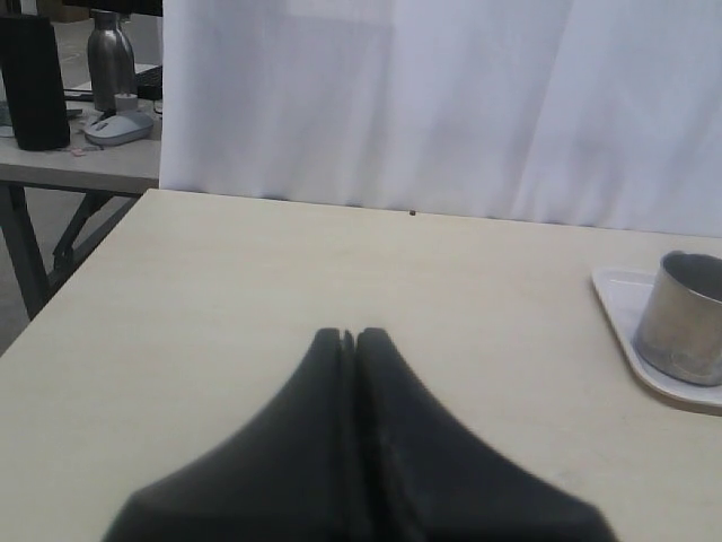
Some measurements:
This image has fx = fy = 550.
how much farther is the spot at [299, 337] compared to the spot at [77, 483]
Answer in inches.
Answer: 5.2 in.
Range to the bare table at [283, 272]? Answer in inches.
Answer: 21.1 in.
Depth of the spot at [548, 96] from the viewer? Answer in inches.
Answer: 24.2 in.
